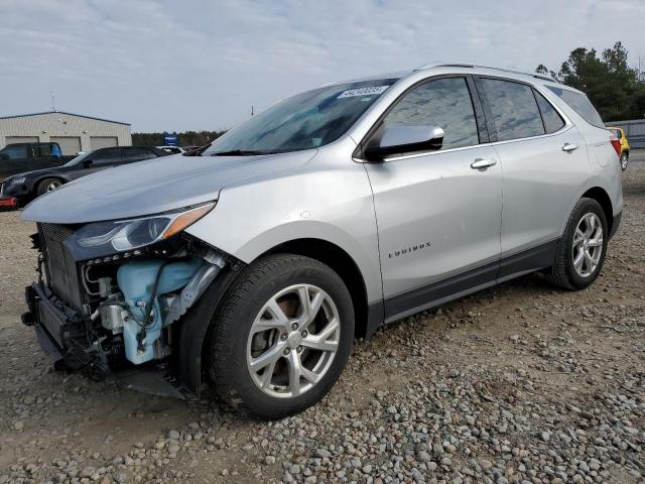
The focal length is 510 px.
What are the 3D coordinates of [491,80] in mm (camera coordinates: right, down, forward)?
(1186, -1137, 3604)

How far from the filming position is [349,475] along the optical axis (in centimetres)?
211

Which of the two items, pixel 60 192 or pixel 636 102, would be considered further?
pixel 636 102

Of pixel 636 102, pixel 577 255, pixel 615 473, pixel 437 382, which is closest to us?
pixel 615 473

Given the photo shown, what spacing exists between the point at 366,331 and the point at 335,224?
676 millimetres

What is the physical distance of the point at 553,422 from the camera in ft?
7.84

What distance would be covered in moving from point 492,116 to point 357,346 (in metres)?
1.79

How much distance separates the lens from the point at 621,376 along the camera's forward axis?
2803 millimetres

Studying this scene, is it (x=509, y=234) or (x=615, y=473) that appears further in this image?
(x=509, y=234)

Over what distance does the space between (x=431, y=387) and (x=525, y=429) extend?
54 cm

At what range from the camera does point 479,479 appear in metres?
2.04

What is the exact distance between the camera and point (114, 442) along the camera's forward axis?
7.94ft

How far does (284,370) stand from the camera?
8.35 feet

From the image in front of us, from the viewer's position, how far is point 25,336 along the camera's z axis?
380cm

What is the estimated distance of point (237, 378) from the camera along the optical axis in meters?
2.27

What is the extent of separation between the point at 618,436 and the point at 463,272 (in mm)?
1215

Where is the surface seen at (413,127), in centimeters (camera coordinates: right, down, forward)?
(47, -59, 265)

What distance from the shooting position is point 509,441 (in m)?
2.27

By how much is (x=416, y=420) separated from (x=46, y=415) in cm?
192

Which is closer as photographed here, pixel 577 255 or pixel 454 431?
pixel 454 431

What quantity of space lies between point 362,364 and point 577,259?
7.13 feet

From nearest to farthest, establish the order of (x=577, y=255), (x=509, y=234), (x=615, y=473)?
(x=615, y=473) → (x=509, y=234) → (x=577, y=255)

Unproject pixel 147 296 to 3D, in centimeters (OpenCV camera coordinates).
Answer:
(-74, 23, 217)
